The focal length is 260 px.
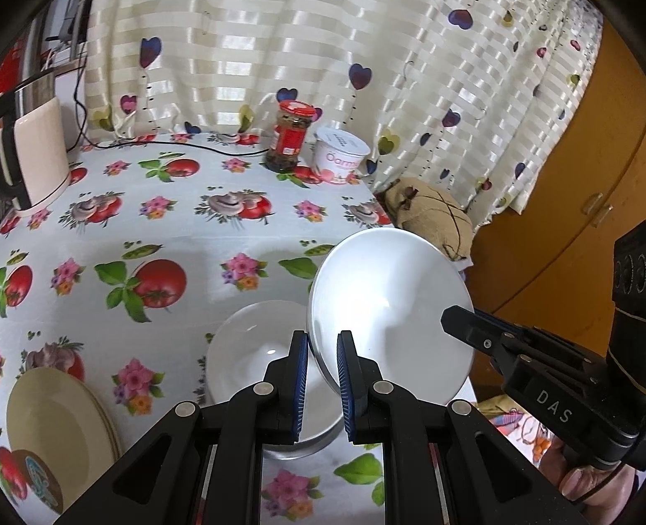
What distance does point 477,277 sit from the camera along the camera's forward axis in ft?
3.050

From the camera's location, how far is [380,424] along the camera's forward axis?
0.208ft

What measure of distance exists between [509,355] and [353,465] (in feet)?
0.625

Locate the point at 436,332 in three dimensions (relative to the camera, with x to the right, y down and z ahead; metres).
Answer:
(0.079, 0.048, 0.160)

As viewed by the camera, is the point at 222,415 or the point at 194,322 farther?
the point at 194,322

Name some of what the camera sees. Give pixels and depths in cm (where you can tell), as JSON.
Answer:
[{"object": "flowered tablecloth", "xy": [163, 227], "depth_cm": 29.6}, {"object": "yoghurt tub", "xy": [340, 155], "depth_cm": 44.6}, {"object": "kettle", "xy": [35, 157]}, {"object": "wooden cabinet", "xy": [570, 182]}, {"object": "white bowl", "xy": [387, 310], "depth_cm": 17.3}, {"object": "red-lidded jar", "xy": [290, 136], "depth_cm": 40.9}]

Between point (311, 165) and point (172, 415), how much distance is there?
1.678 ft

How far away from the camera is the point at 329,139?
453 millimetres

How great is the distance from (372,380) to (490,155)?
91.1 cm

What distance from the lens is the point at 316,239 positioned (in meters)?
0.378

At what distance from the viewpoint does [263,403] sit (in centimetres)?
6.9

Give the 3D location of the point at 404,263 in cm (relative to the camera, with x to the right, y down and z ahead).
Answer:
(5.5, 0.1, 16.7)

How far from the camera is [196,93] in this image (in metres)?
0.379

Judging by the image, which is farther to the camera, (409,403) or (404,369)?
(404,369)

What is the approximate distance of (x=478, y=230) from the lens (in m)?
0.906

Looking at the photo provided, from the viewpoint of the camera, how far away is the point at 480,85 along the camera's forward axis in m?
0.508

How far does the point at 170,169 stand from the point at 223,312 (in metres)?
0.307

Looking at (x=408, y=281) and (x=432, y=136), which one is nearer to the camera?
(x=408, y=281)
